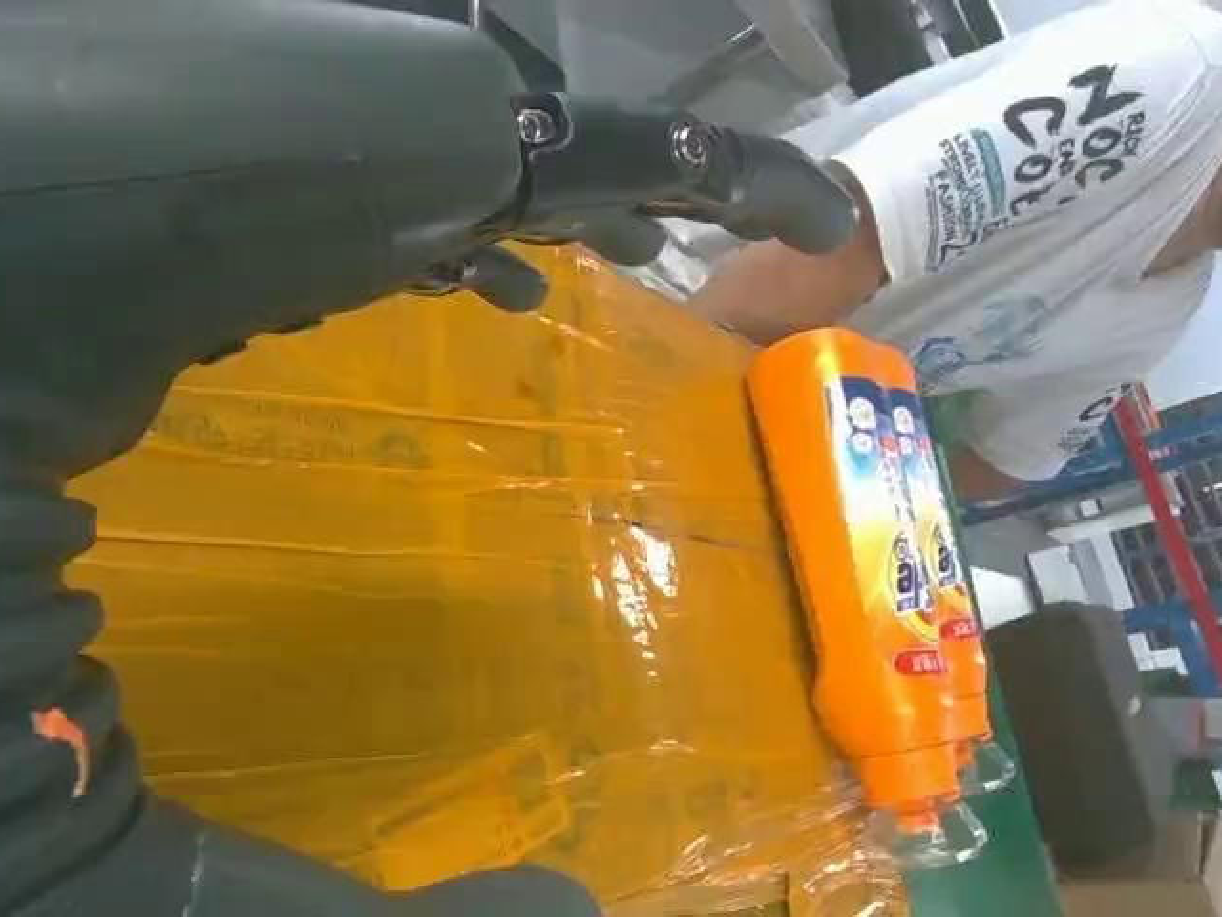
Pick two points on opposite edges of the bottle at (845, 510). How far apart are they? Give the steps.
Real size ≈ 28.1 cm
Edges: (809, 333), (913, 835)
Size in the image = √((913 - 809)² + (835 - 333)²) = 513 px
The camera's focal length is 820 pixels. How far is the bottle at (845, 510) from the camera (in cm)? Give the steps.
Depth = focal length · real size / size in the image = 820 · 28.1 / 513 = 44.9 cm
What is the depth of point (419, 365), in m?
0.30
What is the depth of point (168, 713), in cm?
19.5
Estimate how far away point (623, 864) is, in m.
0.30
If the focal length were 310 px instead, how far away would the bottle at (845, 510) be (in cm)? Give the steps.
Depth = focal length · real size / size in the image = 310 · 28.1 / 513 = 17.0 cm
